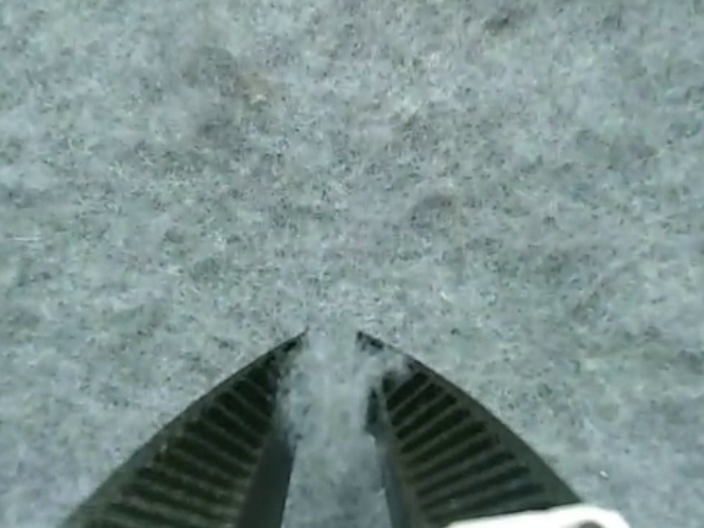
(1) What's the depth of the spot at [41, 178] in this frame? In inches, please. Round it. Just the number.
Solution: 6
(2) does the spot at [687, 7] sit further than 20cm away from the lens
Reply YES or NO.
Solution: NO
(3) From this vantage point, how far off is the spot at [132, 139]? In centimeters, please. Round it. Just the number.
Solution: 14
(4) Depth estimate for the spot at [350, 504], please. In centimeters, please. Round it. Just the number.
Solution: 13
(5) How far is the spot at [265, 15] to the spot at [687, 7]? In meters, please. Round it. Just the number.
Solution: 0.09
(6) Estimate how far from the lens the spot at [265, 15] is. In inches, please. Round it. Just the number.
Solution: 6
